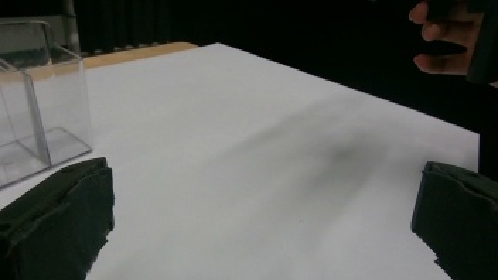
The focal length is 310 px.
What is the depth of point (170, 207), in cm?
24.1
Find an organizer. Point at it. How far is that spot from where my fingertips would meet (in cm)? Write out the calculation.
Where the fingertips would meet: pixel (259, 180), depth: about 11.4 cm
Organizer: pixel (13, 126), depth: about 21.8 cm
Forward = object depth - fingertip depth = 21.8 - 11.4 = 10.4 cm
Right of the fingertips: about -16.7 cm
Down from the fingertips: about -3.1 cm
Distance = sqrt(forward^2 + right^2 + down^2) = sqrt(10.4^2 + (-16.7)^2 + (-3.1)^2) = 19.9 cm
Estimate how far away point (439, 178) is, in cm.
7.7
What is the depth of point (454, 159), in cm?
38.6
